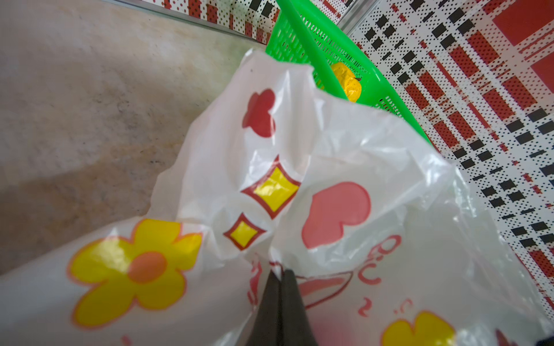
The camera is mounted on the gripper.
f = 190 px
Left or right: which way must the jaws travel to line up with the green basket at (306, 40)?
right
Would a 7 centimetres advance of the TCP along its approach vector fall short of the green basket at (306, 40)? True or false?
True
